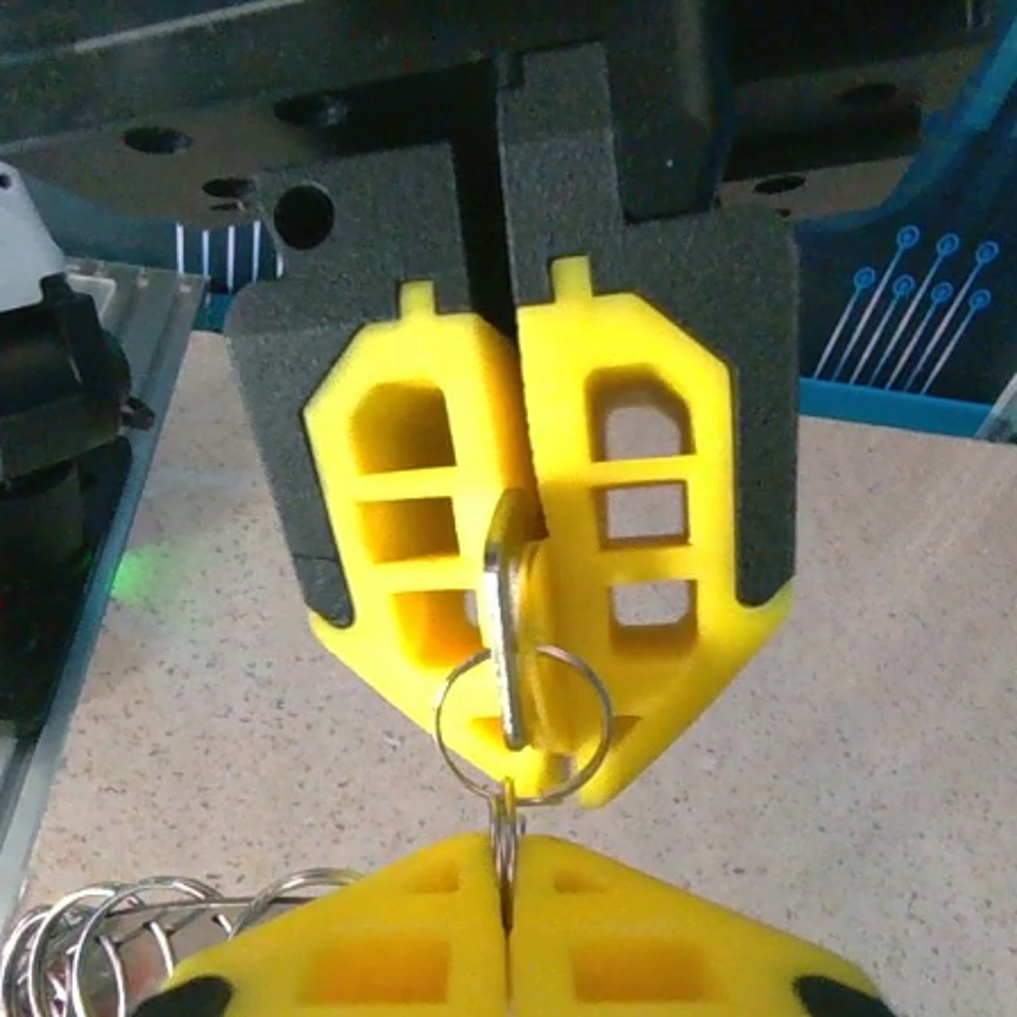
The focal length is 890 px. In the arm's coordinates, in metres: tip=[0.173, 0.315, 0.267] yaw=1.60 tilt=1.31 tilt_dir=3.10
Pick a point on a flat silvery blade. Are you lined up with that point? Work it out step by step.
Flat silvery blade: pixel (508, 624)
Spot straight below the gripper: below the picture
Error right in the picture ≈ -0.007 m
Error up in the picture ≈ 0.012 m
Picture right, in the arm's axes = (cos(yaw), sin(yaw)) = (cos(1.60), sin(1.60)) = (-0.029, 1.000)
Picture up, in the arm's axes = (-sin(yaw), cos(yaw)) = (-1.000, -0.029)
Move = error right × picture right + error up × picture up = -0.007 × (-0.029, 1.000) + 0.012 × (-1.000, -0.029) = (-0.012, -0.007) m
Goal = tip + move = (0.173, 0.315) + (-0.012, -0.007) = (0.161, 0.308) m
Distance to move = √((-0.012)² + (-0.007)²) = 0.014 m
Lined up (within 0.02 m)? 0.014 < 0.02, so yes
